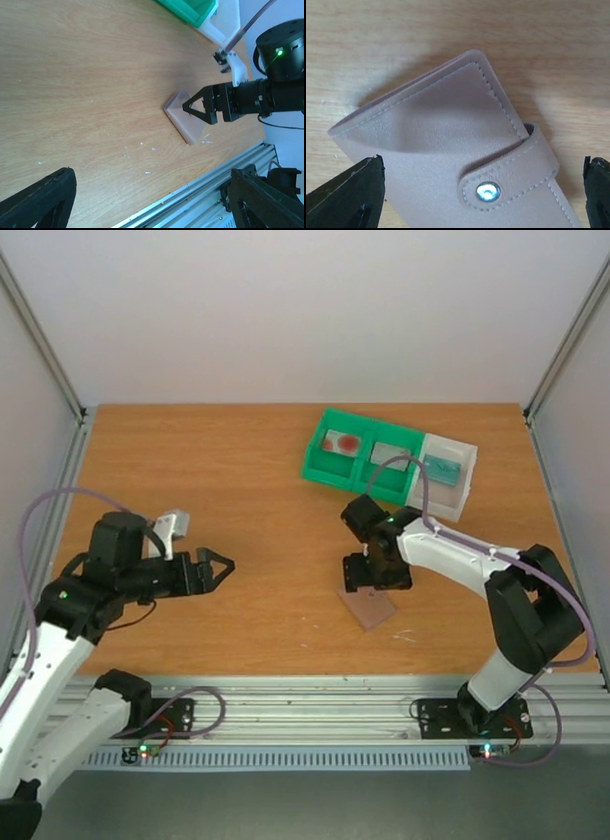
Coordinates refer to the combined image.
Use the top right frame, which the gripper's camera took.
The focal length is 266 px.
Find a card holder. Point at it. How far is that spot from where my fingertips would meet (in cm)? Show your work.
Where the fingertips would meet: at (483, 171), depth ≈ 9.5 cm
Card holder: at (449, 141), depth ≈ 10.5 cm
Forward = object depth - fingertip depth = 10.5 - 9.5 = 1.0 cm
Right of the fingertips ≈ -1.3 cm
Down from the fingertips ≈ -0.9 cm
Straight-line distance = √(forward² + right² + down²) = √(1.0² + (-1.3)² + (-0.9)²) = 1.9 cm
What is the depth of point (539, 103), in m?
0.121
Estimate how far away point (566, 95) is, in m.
0.119
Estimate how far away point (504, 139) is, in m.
0.105
